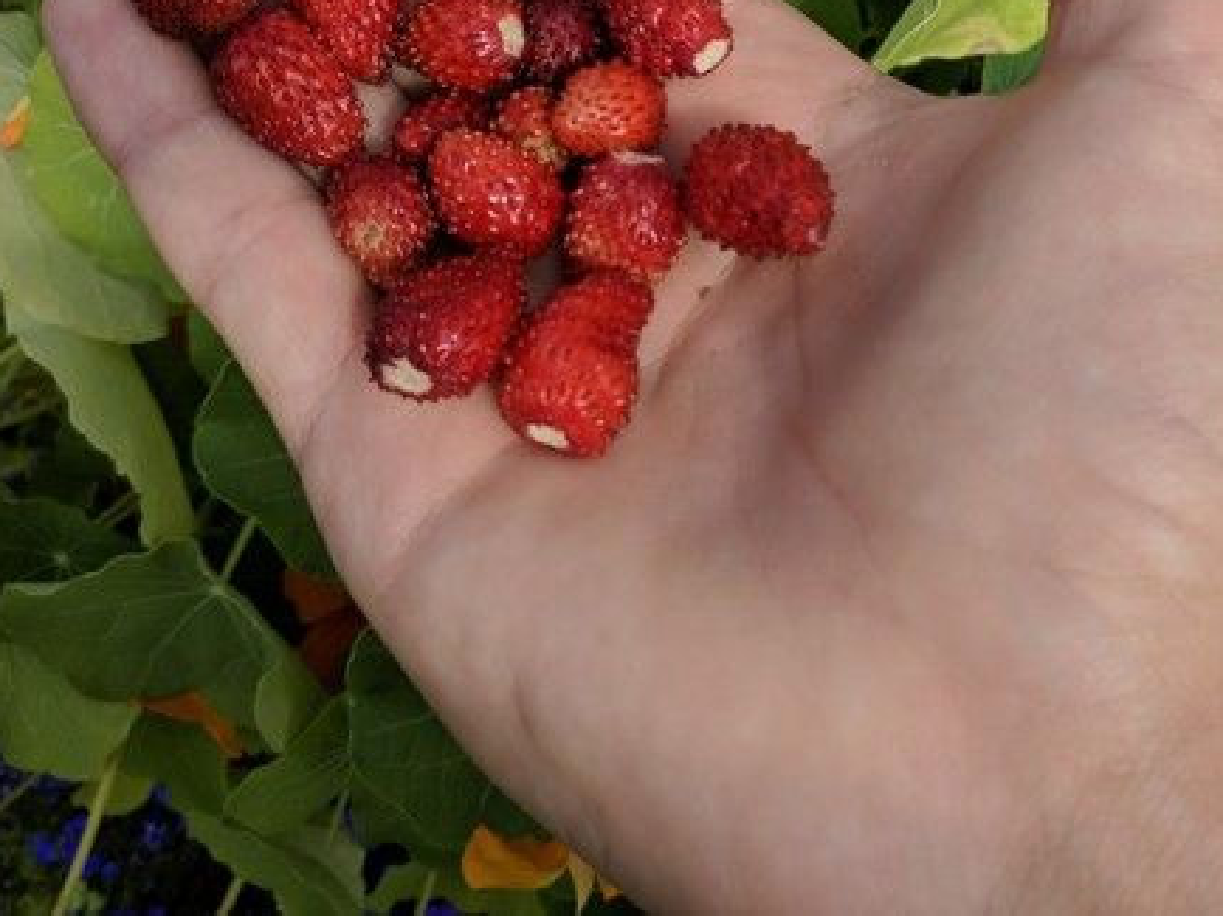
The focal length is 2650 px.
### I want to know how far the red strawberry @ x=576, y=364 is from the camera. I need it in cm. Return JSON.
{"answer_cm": 35.0}

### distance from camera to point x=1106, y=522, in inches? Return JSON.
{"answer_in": 12.6}

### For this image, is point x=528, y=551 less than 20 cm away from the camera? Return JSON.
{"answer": false}

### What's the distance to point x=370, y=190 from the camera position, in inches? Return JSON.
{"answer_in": 14.8}

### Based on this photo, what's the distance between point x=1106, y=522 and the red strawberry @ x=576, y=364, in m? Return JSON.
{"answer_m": 0.073}

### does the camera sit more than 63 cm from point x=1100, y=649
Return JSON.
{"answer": false}

